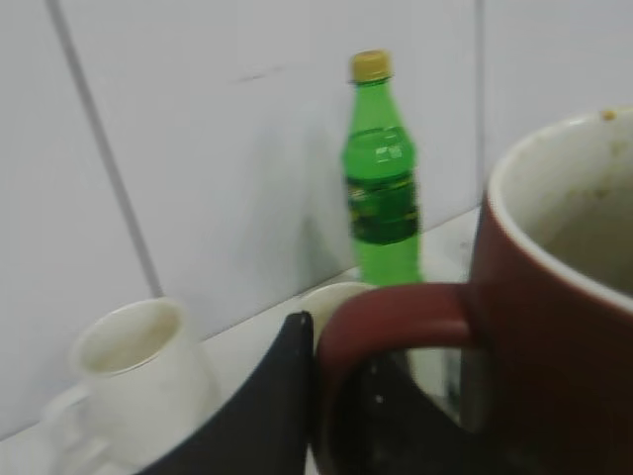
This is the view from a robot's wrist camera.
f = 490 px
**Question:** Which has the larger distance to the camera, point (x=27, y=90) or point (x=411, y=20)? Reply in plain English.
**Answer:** The more distant is point (x=411, y=20).

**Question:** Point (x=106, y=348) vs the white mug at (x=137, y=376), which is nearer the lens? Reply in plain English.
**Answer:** The white mug at (x=137, y=376).

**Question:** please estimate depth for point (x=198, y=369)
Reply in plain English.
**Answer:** 14.3 in from the camera.

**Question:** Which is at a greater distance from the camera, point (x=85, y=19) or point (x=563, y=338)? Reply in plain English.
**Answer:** Probably point (x=85, y=19).

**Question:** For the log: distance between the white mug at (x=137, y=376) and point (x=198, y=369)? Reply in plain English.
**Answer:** roughly 1.9 in

